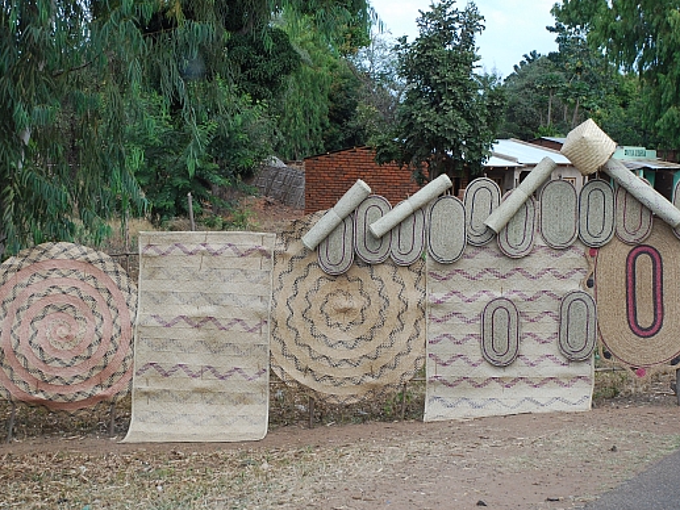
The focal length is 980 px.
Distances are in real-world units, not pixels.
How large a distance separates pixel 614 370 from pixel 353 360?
2.38 meters

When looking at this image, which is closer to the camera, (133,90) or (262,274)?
(262,274)

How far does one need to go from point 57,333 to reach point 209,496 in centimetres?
229

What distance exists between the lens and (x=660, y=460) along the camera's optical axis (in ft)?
22.2

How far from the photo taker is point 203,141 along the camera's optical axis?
11590 millimetres

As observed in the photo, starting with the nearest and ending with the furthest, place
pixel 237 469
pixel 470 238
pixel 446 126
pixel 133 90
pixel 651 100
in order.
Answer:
1. pixel 237 469
2. pixel 470 238
3. pixel 133 90
4. pixel 446 126
5. pixel 651 100

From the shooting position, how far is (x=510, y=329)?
8231 millimetres

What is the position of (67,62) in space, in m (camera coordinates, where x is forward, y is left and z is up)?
(9.40, 2.65, 1.88)

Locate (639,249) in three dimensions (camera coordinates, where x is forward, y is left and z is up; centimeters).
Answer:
(828, -250, 5)

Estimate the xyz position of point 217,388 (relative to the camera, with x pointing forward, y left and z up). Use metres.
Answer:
(7.94, 1.00, -1.09)

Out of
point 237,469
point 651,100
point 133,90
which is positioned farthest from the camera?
point 651,100

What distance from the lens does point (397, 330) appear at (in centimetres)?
817

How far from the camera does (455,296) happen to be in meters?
8.21

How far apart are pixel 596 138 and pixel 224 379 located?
3657mm

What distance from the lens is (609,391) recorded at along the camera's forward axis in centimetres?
910

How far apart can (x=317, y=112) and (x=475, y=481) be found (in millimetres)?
33651

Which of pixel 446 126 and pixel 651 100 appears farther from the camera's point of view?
pixel 651 100

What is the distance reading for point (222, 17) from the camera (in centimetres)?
1179

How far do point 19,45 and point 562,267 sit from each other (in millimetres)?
5296

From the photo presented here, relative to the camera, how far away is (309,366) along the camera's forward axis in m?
8.08

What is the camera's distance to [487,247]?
8272 millimetres

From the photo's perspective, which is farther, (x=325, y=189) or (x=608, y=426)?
(x=325, y=189)

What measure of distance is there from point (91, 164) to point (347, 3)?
174 inches
